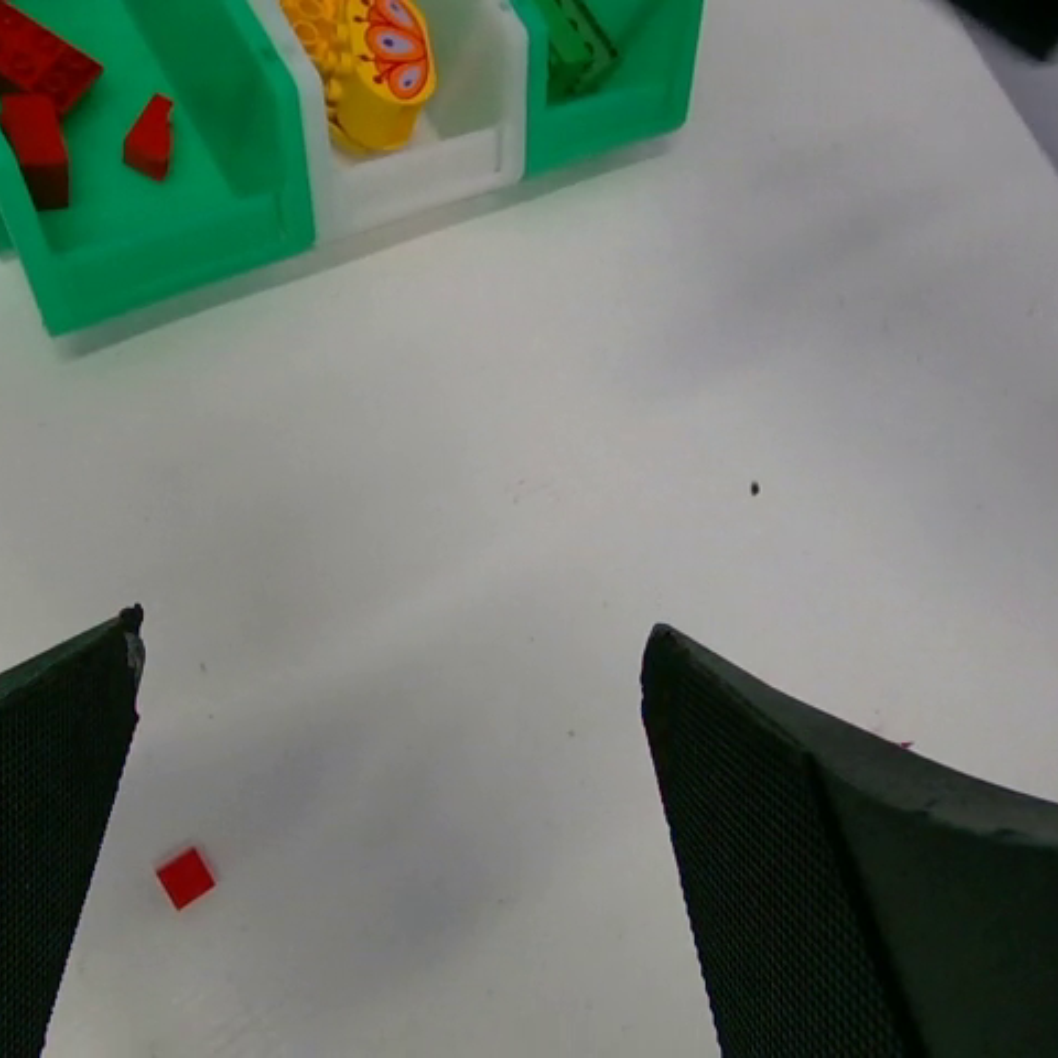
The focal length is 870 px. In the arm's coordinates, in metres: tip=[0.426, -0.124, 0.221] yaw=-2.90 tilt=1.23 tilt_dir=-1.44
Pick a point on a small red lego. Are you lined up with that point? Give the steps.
Small red lego: at (186, 880)
Spot straight below the gripper: (239, 740)
Gap right in the image ≈ -0.016 m
Gap up in the image ≈ -0.052 m
Image right, in the arm's axes = (cos(yaw), sin(yaw)) = (cos(-2.90), sin(-2.90)) = (-0.971, -0.239)
Image up, in the arm's axes = (-sin(yaw), cos(yaw)) = (0.239, -0.971)
Move = gap right × image right + gap up × image up = -0.016 × (-0.971, -0.239) + (-0.052) × (0.239, -0.971) = (0.003, 0.054) m
Target = tip + move = (0.426, -0.124) + (0.003, 0.054) = (0.429, -0.070) m
Length of the move = √(0.003² + 0.054²) = 0.054 m
Lined up (within 0.02 m)? 0.054 ≥ 0.02, so no
